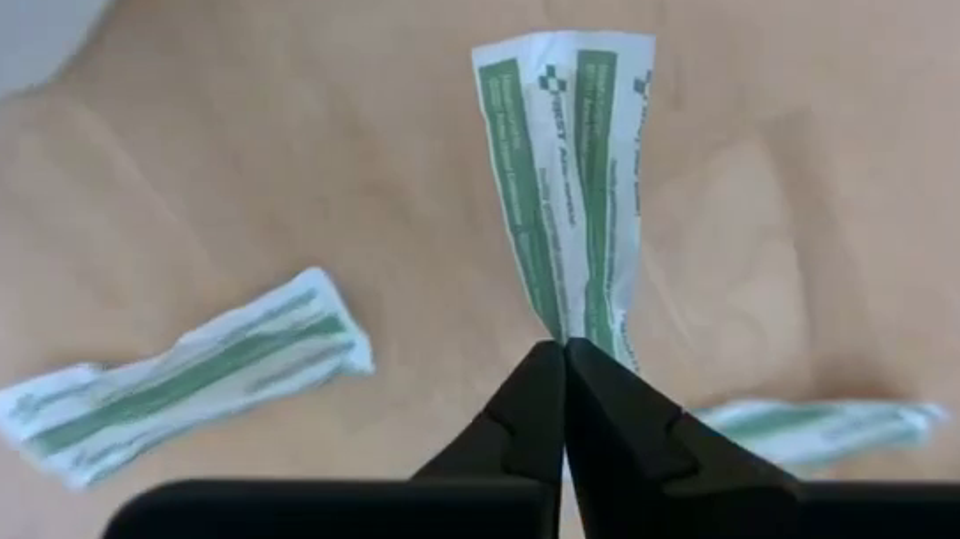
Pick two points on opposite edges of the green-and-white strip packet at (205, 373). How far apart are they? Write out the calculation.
True size ≈ 9.0 cm
Edge pixels: (17, 448), (351, 317)
Size in the image = √((351 − 17)² + (448 − 317)²) = 359 px
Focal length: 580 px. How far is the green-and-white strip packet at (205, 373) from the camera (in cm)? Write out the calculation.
Depth = focal length × true size / size in the image = 580 × 9.0 / 359 = 14.5 cm
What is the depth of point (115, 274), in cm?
12.8
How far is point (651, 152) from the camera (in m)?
0.136
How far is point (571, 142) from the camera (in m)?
0.120
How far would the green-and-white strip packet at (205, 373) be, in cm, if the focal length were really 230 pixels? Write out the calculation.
Depth = focal length × true size / size in the image = 230 × 9.0 / 359 = 5.8 cm
